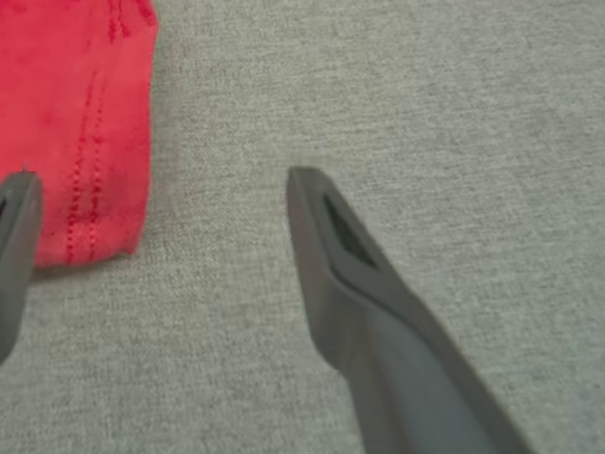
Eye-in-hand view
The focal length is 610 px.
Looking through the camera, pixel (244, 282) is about 15cm away.
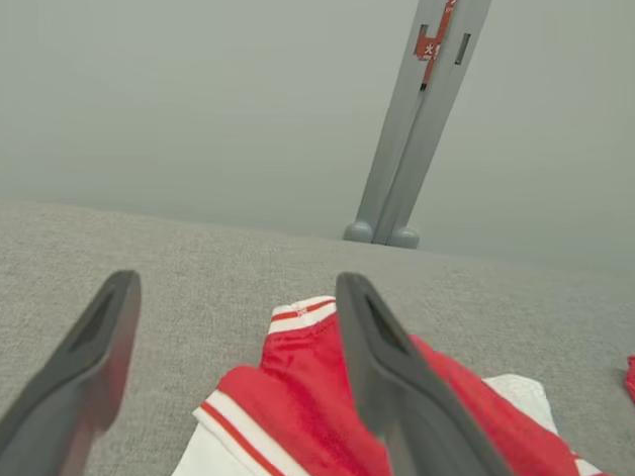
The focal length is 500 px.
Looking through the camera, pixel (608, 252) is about 80cm away.
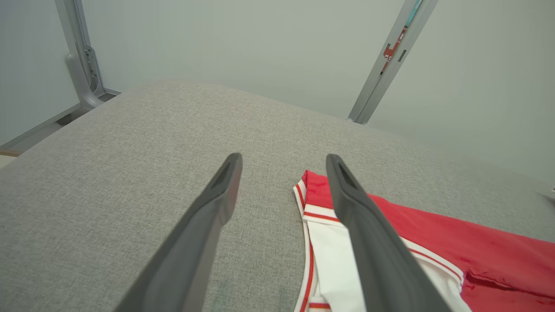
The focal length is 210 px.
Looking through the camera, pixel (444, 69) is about 62cm away.
